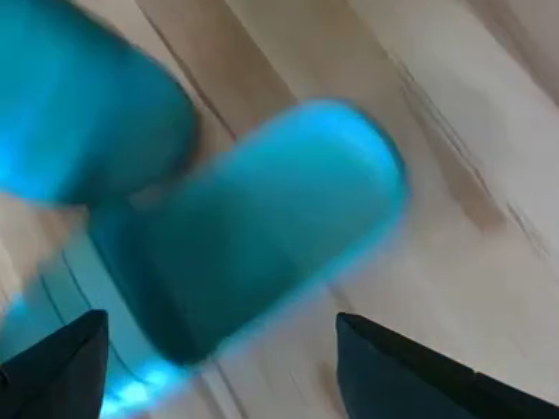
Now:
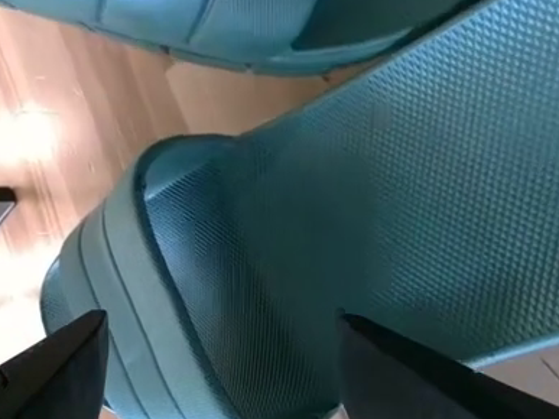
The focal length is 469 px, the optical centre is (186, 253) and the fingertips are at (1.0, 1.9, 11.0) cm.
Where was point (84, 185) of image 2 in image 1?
[24, 254]
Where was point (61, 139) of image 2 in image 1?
[2, 219]
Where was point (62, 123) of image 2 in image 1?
[2, 207]
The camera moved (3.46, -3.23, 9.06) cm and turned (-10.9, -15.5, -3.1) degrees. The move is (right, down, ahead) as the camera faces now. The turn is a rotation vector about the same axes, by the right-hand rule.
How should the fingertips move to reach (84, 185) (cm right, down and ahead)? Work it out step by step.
Match in image 1: (24, 254)
Lens distortion: small
Corrected for the turn = (24, 254) rotated by (10.9, 15.5, 3.1) degrees = (158, 160)
Parallax in x = 158 - 84 = 74 px
Pixels from centre = 158 - 186 = -28 px
Depth = (focal length × move right - pixels from centre × move ahead) / parallax = (469 × 3.46 - (-28) × 9.06) / 74 = (1622.74 - (-253.68)) / 74 = 1876.42 / 74 = 25.4 cm
Right of the camera = (x - centre x) × depth / focal length = (84 - 186) × 25.4 / 469 = -5.5 cm
Down from the camera = (y - centre y) × depth / focal length = (185 - 253) × 25.4 / 469 = -3.7 cm
Offset = (right, down, depth) - fingertips = (-5.5, -3.7, 25.4) - (1.0, 1.9, 11.0) = (-6.5, -5.6, 14.4) cm
If I closed now, would that point be between the fingertips? no
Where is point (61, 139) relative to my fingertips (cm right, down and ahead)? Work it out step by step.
Match in image 1: (2, 219)
Lens distortion: small
Corrected for the turn = (2, 219) rotated by (10.9, 15.5, 3.1) degrees = (138, 125)
Parallax in x = 138 - 61 = 77 px
Pixels from centre = 138 - 186 = -48 px
Depth = (focal length × move right - pixels from centre × move ahead) / parallax = (469 × 3.46 - (-48) × 9.06) / 77 = (1622.74 - (-434.88)) / 77 = 2057.62 / 77 = 26.7 cm
Right of the camera = (x - centre x) × depth / focal length = (61 - 186) × 26.7 / 469 = -7.1 cm
Down from the camera = (y - centre y) × depth / focal length = (139 - 253) × 26.7 / 469 = -6.5 cm
Offset = (right, down, depth) - fingertips = (-7.1, -6.5, 26.7) - (1.0, 1.9, 11.0) = (-8.1, -8.4, 15.7) cm
If I closed now, would that point be between the fingertips? no
